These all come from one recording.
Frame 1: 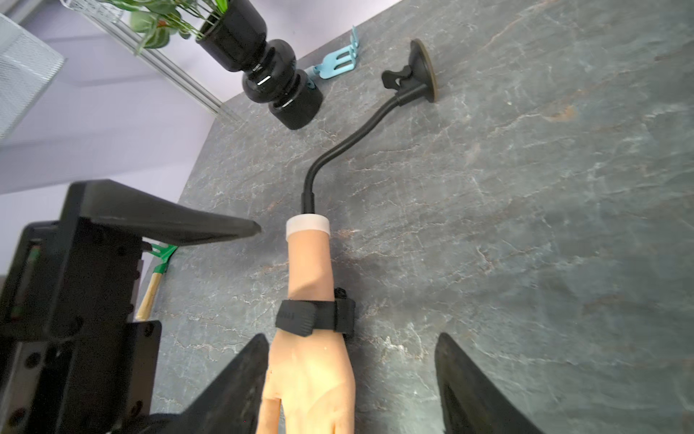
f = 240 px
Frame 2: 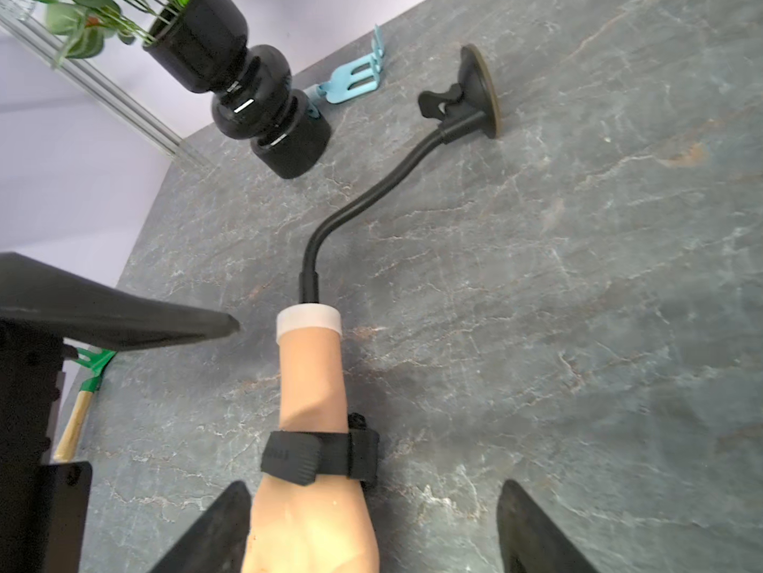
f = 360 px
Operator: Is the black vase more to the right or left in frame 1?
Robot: left
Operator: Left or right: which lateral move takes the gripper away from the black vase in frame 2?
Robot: right
